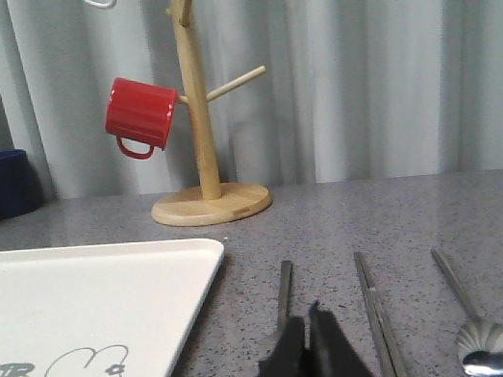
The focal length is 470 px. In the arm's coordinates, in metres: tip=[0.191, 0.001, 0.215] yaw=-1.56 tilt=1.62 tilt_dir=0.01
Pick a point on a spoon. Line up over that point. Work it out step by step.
Spoon: pixel (491, 355)
Going straight down, the gripper lands: below the image
Offset right in the image ~ 0.094 m
Offset up in the image ~ 0.139 m
Image right, in the arm's axes = (cos(yaw), sin(yaw)) = (cos(-1.56), sin(-1.56)) = (0.011, -1.000)
Image up, in the arm's axes = (-sin(yaw), cos(yaw)) = (1.000, 0.011)
Move = offset right * image right + offset up * image up = 0.094 * (0.011, -1.000) + 0.139 * (1.000, 0.011) = (0.140, -0.092) m
New position = tip + move = (0.191, 0.001) + (0.140, -0.092) = (0.331, -0.091) m
Length of the move = sqrt(0.140**2 + (-0.092)**2) = 0.168 m
Already lined up (within 0.02 m)? 0.168 >= 0.02, so no
